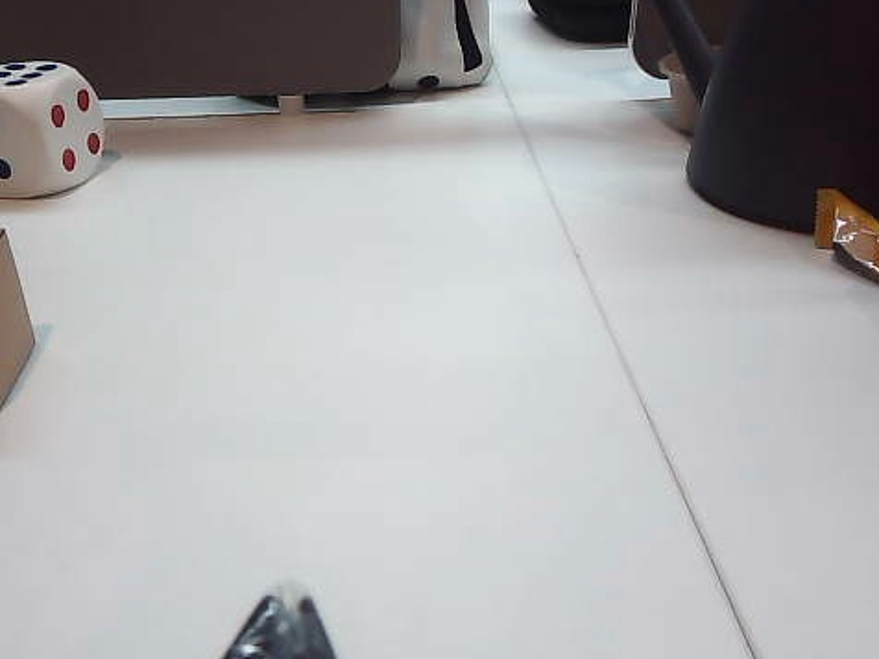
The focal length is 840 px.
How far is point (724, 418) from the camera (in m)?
0.362
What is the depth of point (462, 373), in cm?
39.8
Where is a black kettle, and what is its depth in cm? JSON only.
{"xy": [820, 95], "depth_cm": 47.9}
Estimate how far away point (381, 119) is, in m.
0.742
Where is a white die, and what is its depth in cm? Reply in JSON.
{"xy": [24, 131], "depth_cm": 58.3}
